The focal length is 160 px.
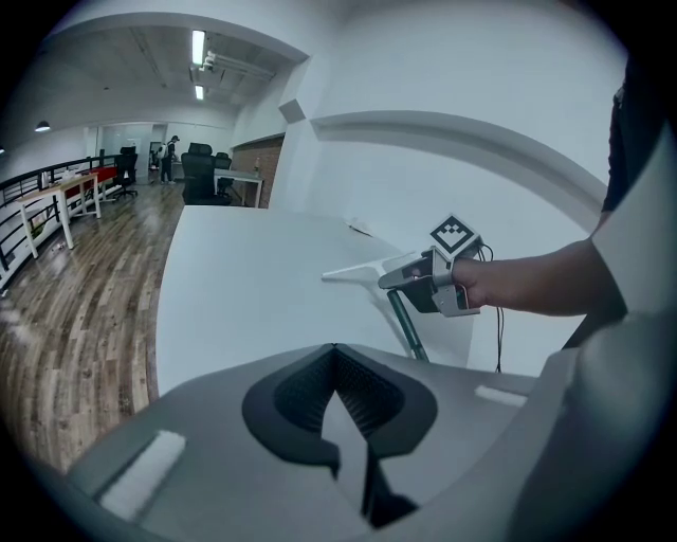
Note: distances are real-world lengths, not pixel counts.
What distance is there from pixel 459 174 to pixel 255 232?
3.217ft

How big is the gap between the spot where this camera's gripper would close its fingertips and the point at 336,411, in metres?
0.129

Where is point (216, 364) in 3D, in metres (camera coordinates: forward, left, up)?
(0.156, 0.150, -0.120)

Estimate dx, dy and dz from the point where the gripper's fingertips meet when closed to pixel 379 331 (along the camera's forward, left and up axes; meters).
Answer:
(0.189, -0.077, -0.071)

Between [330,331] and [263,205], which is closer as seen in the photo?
[330,331]

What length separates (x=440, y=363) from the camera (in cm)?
26.0

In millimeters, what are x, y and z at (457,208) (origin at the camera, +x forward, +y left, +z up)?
(665, -612, 309)

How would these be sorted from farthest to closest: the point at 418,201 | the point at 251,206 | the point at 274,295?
the point at 251,206
the point at 418,201
the point at 274,295

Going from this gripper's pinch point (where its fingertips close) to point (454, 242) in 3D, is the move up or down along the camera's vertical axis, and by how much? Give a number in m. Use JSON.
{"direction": "up", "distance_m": 0.095}

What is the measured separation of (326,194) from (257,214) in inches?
31.72

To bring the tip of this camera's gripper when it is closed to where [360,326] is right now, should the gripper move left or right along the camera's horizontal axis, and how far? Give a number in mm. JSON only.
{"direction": "right", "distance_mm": 38}

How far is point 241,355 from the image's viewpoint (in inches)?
7.11

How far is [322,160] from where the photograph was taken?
51.92 inches

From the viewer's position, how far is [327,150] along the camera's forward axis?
4.118 ft

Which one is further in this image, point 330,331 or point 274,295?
point 274,295

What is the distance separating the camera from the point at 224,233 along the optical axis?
0.440 m

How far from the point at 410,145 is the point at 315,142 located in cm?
96.6

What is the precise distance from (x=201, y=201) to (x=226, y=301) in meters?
2.144

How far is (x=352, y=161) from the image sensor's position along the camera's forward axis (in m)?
1.083

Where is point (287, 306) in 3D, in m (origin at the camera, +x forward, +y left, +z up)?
(0.284, 0.090, -0.069)

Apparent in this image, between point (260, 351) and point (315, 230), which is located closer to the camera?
point (260, 351)

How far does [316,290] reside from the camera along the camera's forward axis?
1.152ft

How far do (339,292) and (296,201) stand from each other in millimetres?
1433

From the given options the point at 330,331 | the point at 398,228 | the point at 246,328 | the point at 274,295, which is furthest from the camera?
the point at 398,228

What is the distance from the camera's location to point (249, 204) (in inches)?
120.02

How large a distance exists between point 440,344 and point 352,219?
38.76 inches

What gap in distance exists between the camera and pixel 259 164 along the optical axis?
2.547 meters
